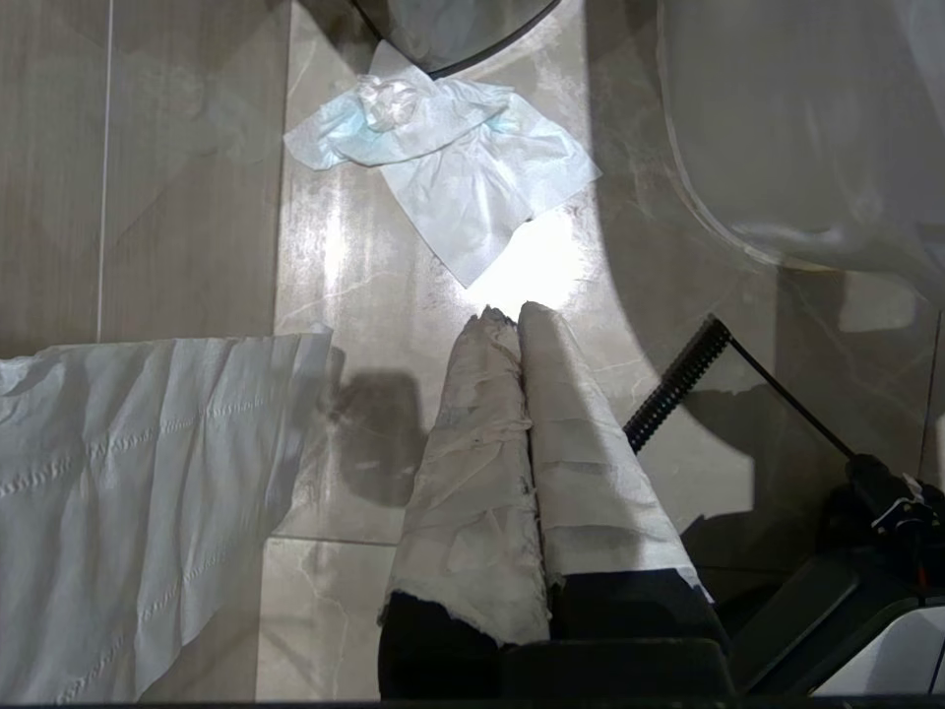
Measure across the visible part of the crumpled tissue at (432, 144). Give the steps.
True size ~ 19.5 cm
Endpoints: (356, 88), (531, 219)
Size in pixels = sqrt((531 - 356)**2 + (219 - 88)**2) = 219 px
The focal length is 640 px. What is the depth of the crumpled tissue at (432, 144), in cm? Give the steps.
Depth = focal length * true size / size in pixels = 640 * 19.5 / 219 = 57.0 cm
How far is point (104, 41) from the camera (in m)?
0.323
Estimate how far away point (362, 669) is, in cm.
60.0
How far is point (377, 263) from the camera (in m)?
0.585
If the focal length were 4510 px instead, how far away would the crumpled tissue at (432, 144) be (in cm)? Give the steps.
Depth = focal length * true size / size in pixels = 4510 * 19.5 / 219 = 401.6 cm
